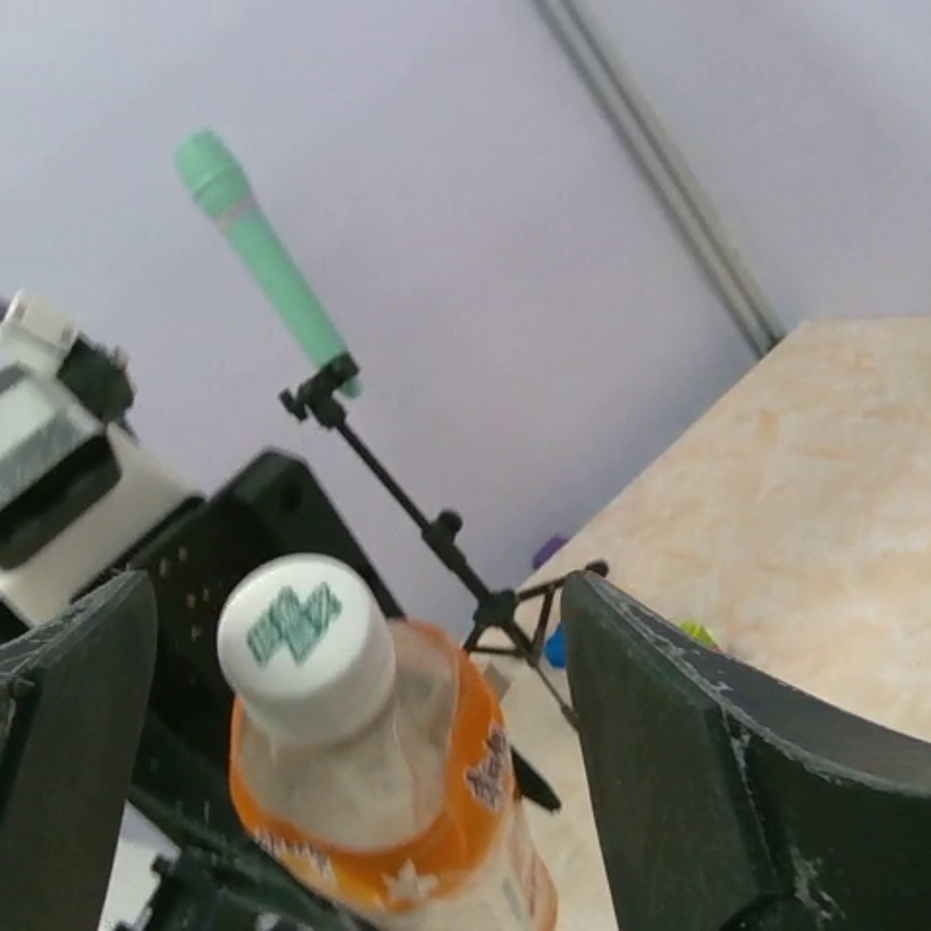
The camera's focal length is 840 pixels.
What distance is the pale round plastic screw cap located at [305, 641] from the robot's fingertips?
0.5 inches

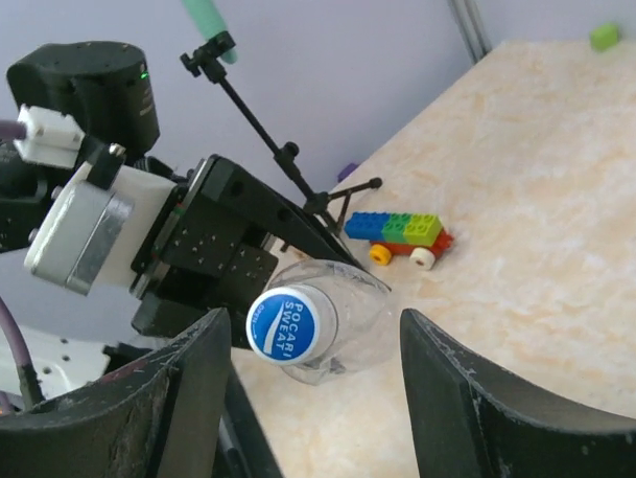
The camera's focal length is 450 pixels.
What distance is the blue cap located at [283, 314] from the robot's fingertips?
0.9 inches

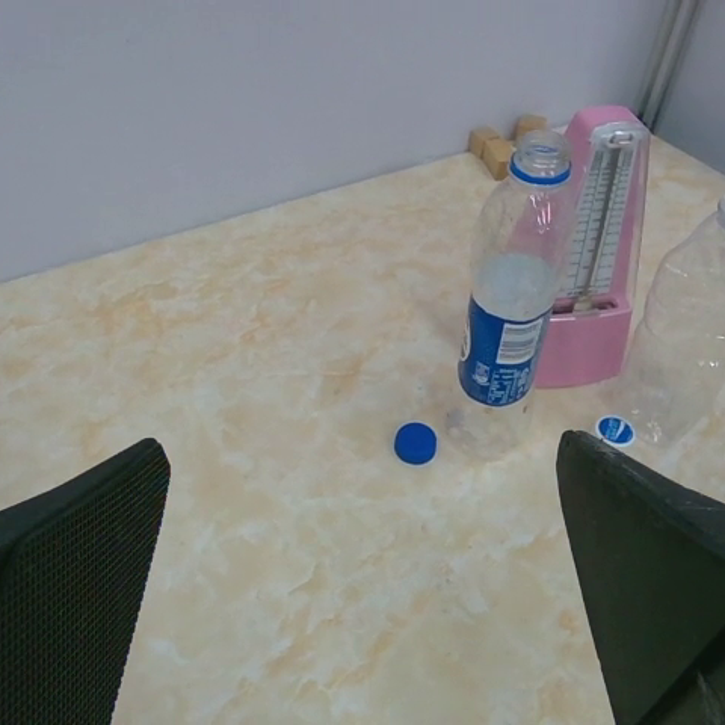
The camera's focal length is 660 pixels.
What distance is the blue cap located at [413, 441] from the robot's fingertips?
12.8 inches

